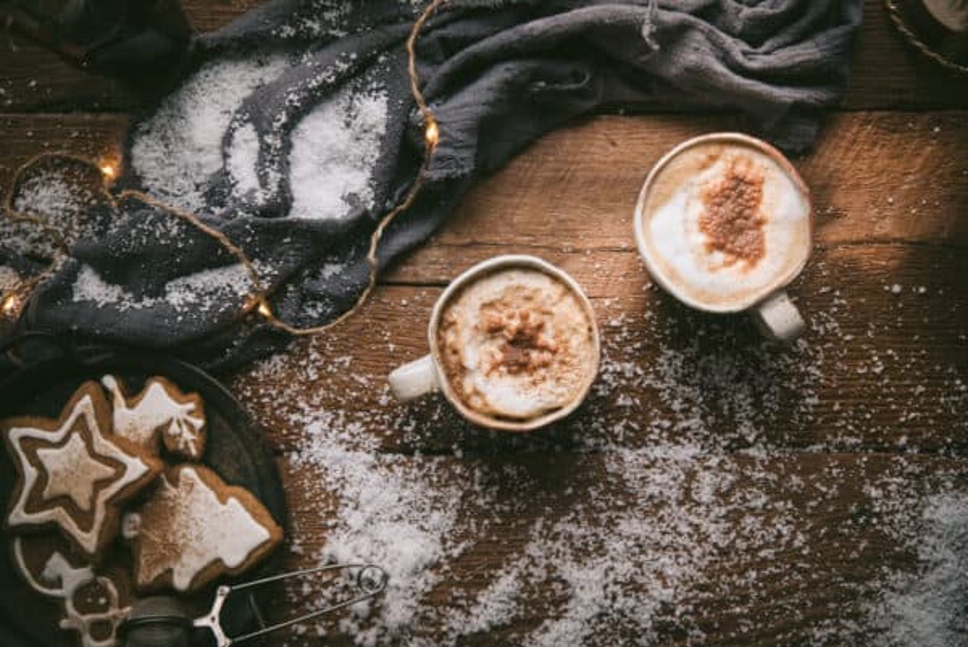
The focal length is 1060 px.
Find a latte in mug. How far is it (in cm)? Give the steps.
Pixel: (507, 346)
Edge pixels: (391, 391), (594, 313)
Apparent size = √((594 - 391)² + (391 - 313)²) = 217 px
Physical size ≈ 11.4 cm
Distance from the camera = focal length × physical size / apparent size = 1060 × 11.4 / 217 = 55.7 cm
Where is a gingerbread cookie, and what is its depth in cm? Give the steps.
Pixel: (197, 531)
Edge pixels: (133, 546), (270, 515)
Apparent size = √((270 - 133)² + (546 - 515)²) = 140 px
Physical size ≈ 7.4 cm
Distance from the camera = focal length × physical size / apparent size = 1060 × 7.4 / 140 = 56.0 cm
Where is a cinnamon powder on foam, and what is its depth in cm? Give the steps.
Pixel: (734, 213)
Edge pixels: (734, 262), (736, 158)
Apparent size = √((736 - 734)² + (262 - 158)²) = 104 px
Physical size ≈ 5.5 cm
Distance from the camera = focal length × physical size / apparent size = 1060 × 5.5 / 104 = 56.1 cm
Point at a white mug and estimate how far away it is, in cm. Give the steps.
Pixel: (433, 365)
Edge pixels: (400, 400), (583, 291)
Apparent size = √((583 - 400)² + (400 - 291)²) = 213 px
Physical size ≈ 10.9 cm
Distance from the camera = focal length × physical size / apparent size = 1060 × 10.9 / 213 = 54.2 cm
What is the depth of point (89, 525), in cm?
55.2
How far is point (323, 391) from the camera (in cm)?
59.2
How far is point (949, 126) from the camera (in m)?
0.595
